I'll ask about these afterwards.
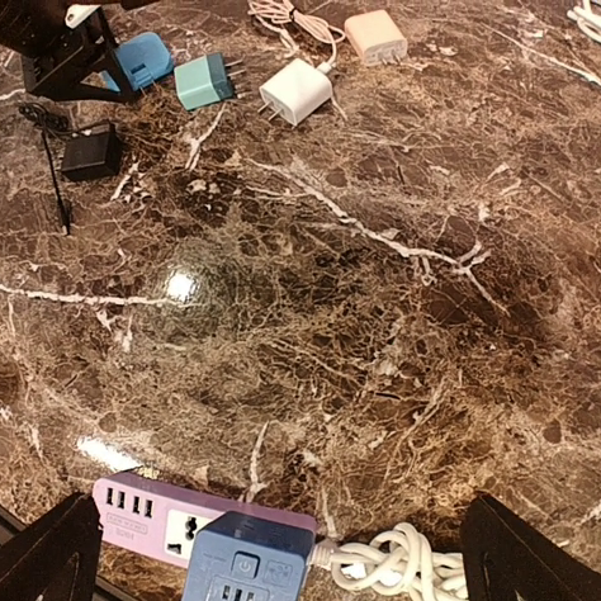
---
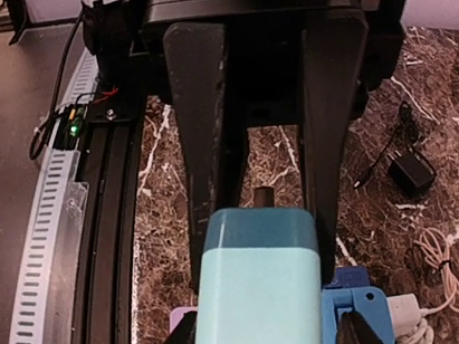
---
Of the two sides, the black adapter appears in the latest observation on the right.
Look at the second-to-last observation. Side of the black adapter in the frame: left.
